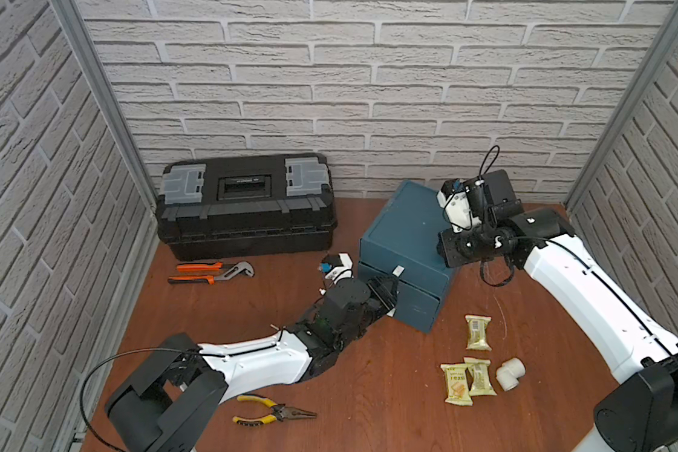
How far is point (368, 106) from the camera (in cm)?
104.8
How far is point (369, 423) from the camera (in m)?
0.858
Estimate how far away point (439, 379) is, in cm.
91.7
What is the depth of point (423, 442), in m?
0.839
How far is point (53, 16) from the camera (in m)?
0.843
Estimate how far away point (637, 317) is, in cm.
48.3
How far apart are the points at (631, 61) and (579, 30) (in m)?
0.156
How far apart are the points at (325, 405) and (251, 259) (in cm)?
40.8
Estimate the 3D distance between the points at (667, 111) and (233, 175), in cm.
95.0
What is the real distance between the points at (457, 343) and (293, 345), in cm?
47.8
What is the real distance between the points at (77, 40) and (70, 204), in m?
0.331
